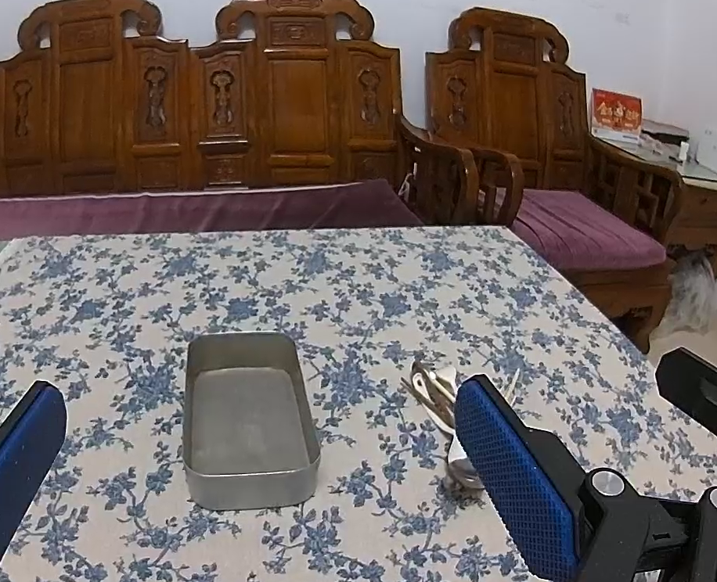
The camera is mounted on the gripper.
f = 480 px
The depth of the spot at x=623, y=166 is 60.0in.
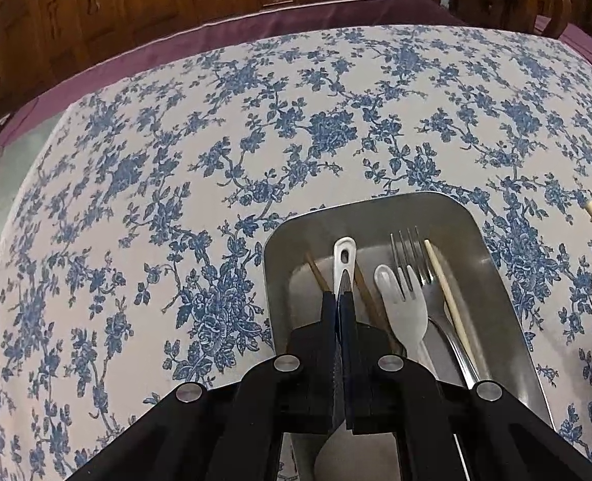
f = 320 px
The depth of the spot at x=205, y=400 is 2.8in.
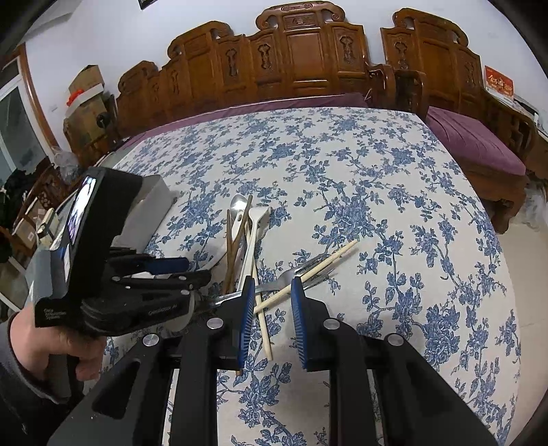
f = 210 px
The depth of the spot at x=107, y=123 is 49.9in.
